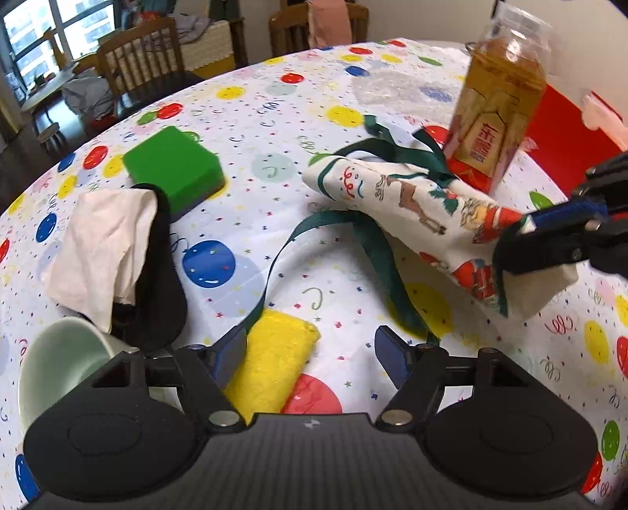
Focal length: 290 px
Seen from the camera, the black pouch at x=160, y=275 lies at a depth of 17.3 centimeters.
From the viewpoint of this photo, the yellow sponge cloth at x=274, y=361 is 15.4 centimeters away.
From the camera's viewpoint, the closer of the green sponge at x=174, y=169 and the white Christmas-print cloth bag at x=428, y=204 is the white Christmas-print cloth bag.
